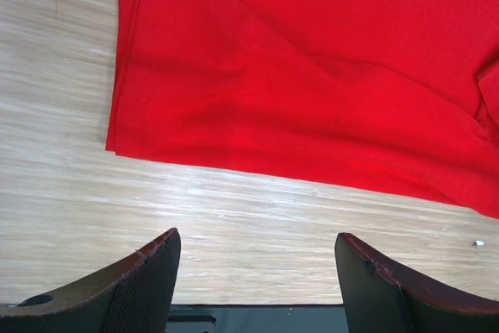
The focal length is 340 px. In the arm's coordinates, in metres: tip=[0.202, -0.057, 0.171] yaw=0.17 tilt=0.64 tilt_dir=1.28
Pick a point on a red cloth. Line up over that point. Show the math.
Red cloth: at (402, 89)
Spot straight below the gripper: (204, 159)
Offset right in the picture ≈ 0.193 m
Offset up in the picture ≈ 0.057 m
Picture right, in the arm's axes = (cos(yaw), sin(yaw)) = (cos(0.17), sin(0.17)) = (0.986, 0.169)
Picture up, in the arm's axes = (-sin(yaw), cos(yaw)) = (-0.169, 0.986)
Move = offset right · picture right + offset up · picture up = 0.193 · (0.986, 0.169) + 0.057 · (-0.169, 0.986) = (0.181, 0.089) m
Goal = tip + move = (0.202, -0.057) + (0.181, 0.089) = (0.383, 0.032) m
Length of the move = √(0.181² + 0.089²) = 0.202 m
Lined up before the move (within 0.02 m)? 0.202 ≥ 0.02, so no
